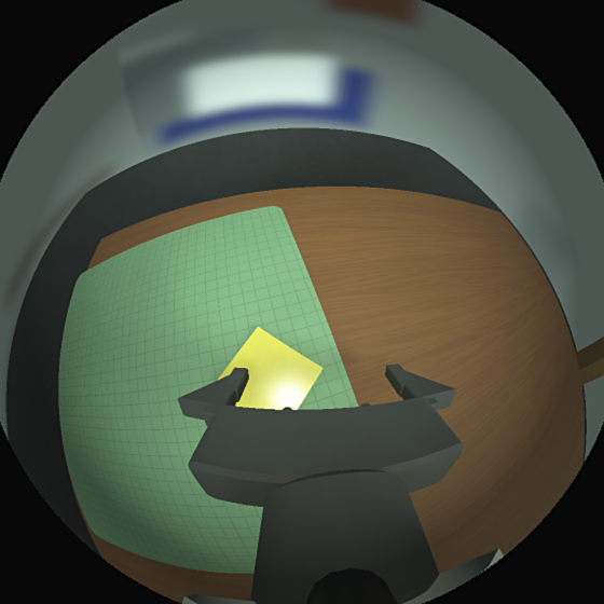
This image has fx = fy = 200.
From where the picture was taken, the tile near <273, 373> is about 14.0 centimetres away.
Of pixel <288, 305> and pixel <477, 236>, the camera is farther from pixel <477, 236>.
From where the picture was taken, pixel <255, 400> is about 13.0 centimetres away.
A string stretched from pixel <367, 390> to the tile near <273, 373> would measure 7.4 centimetres.
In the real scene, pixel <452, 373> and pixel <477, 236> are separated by 28.0 centimetres, point to point.
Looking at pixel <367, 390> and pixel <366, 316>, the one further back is pixel <366, 316>.
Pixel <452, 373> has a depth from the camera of 14.7 centimetres.
